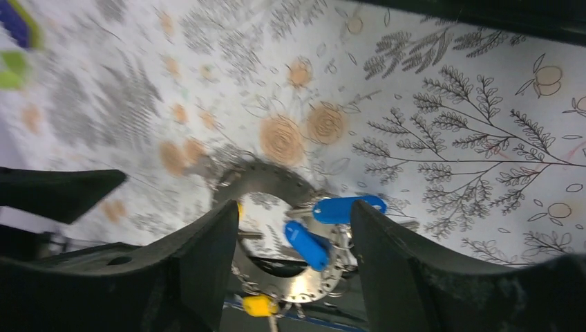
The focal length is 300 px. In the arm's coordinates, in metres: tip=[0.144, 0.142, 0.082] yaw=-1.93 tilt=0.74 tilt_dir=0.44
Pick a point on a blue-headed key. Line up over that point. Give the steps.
Blue-headed key: at (312, 252)
Spot straight below the gripper: (353, 161)
Gap right in the picture: about -0.026 m
Gap up in the picture: about -0.080 m
Picture right, in the arm's axes = (cos(yaw), sin(yaw)) = (cos(-1.93), sin(-1.93)) = (-0.352, -0.936)
Picture up, in the arm's axes = (-sin(yaw), cos(yaw)) = (0.936, -0.352)
Move = gap right * picture right + gap up * picture up = -0.026 * (-0.352, -0.936) + (-0.080) * (0.936, -0.352) = (-0.066, 0.052) m
Target = tip + move = (0.144, 0.142) + (-0.066, 0.052) = (0.078, 0.194) m
Distance to move = sqrt((-0.066)^2 + 0.052^2) = 0.084 m
Already lined up (within 0.02 m)? 0.084 >= 0.02, so no
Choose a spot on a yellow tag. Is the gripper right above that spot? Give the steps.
Yellow tag: at (259, 306)
Spot straight below the gripper: (353, 161)
Gap right in the picture: about -0.088 m
Gap up in the picture: about -0.176 m
Picture right, in the arm's axes = (cos(yaw), sin(yaw)) = (cos(-1.93), sin(-1.93)) = (-0.352, -0.936)
Picture up, in the arm's axes = (-sin(yaw), cos(yaw)) = (0.936, -0.352)
Move = gap right * picture right + gap up * picture up = -0.088 * (-0.352, -0.936) + (-0.176) * (0.936, -0.352) = (-0.134, 0.144) m
Target = tip + move = (0.144, 0.142) + (-0.134, 0.144) = (0.010, 0.286) m
Distance to move = sqrt((-0.134)^2 + 0.144^2) = 0.197 m
Lined up (within 0.02 m)? 0.197 >= 0.02, so no
